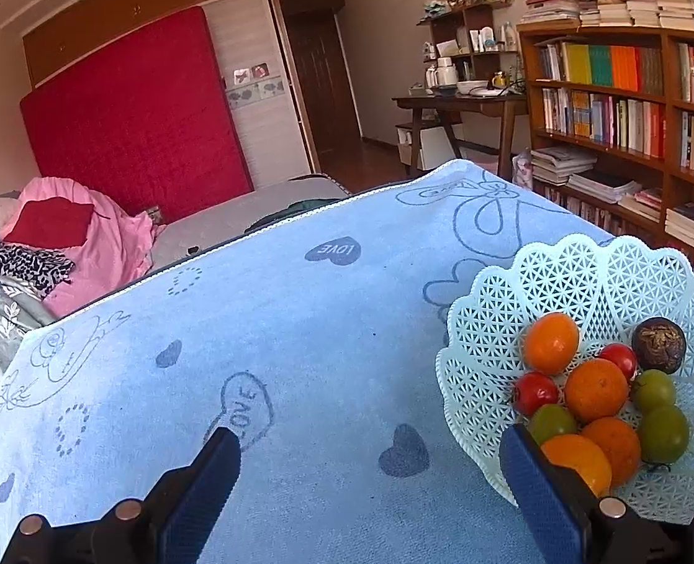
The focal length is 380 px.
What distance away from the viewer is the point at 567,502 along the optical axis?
6.5 cm

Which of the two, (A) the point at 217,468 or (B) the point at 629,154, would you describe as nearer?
(A) the point at 217,468

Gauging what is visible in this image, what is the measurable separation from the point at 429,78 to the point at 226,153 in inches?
65.59

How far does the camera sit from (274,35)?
290.2cm

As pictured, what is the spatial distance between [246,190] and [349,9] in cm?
310.1

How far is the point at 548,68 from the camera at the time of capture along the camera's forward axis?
4.791 ft

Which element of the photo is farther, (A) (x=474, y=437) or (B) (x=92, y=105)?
(B) (x=92, y=105)

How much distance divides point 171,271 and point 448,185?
1.412 feet

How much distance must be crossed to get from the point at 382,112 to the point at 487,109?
2.95 metres

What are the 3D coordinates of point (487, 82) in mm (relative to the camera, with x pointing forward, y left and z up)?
(1870, -772, 1166)

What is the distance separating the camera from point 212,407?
27.8 cm

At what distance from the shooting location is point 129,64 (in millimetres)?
2369

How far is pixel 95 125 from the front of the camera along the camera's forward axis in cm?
247.4

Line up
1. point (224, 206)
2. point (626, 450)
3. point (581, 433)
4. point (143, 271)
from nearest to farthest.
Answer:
point (626, 450)
point (581, 433)
point (143, 271)
point (224, 206)

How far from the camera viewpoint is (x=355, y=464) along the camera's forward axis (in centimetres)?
21.4

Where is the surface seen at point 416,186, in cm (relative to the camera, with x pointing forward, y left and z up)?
(59.0, -10.9, 15.4)

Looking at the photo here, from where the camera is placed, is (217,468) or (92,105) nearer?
(217,468)

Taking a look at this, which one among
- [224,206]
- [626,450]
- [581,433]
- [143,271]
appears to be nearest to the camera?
[626,450]

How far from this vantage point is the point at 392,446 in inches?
8.64

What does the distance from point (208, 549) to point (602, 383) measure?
25.0 centimetres

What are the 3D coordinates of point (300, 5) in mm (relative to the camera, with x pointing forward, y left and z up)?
(3932, 638, 3553)

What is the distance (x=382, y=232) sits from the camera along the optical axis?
0.46 m

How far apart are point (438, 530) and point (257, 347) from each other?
0.22 meters
